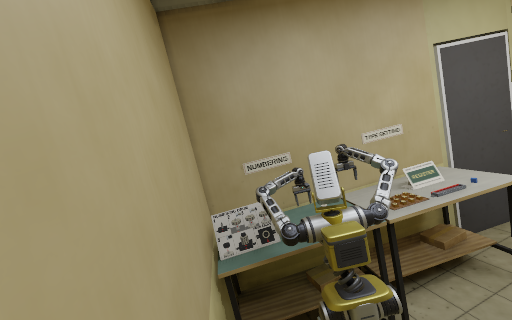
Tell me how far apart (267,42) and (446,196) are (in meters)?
1.827

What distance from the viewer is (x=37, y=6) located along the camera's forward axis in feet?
1.213

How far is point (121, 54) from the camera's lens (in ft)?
2.363

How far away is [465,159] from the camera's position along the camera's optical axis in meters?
2.349

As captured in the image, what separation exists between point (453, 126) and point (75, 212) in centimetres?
303.1

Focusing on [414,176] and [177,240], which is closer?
[177,240]

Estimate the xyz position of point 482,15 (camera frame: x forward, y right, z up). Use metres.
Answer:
(2.240, 2.255, 1.439)

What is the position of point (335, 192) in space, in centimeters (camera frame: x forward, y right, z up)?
(106.3, 37.6, -15.4)

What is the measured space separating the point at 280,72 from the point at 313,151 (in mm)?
762

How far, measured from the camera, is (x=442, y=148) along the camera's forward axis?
2.302 metres

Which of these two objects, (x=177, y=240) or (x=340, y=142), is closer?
(x=177, y=240)

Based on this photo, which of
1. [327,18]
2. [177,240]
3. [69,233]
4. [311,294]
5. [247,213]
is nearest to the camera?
[69,233]

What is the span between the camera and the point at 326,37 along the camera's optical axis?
1.999 meters

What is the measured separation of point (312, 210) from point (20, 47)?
1.913 meters

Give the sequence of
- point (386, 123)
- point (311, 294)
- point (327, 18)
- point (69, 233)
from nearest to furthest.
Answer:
point (69, 233)
point (311, 294)
point (327, 18)
point (386, 123)

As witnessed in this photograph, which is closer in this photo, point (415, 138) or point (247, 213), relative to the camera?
point (247, 213)

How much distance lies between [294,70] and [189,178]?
51.60 inches

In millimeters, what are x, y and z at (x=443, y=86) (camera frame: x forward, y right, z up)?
(2228, 1857, 728)

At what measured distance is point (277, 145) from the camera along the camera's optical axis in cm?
201.3

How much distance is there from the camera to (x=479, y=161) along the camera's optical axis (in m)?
2.380

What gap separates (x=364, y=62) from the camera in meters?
2.078

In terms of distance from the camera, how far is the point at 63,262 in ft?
0.961

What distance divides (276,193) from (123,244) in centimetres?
167.2
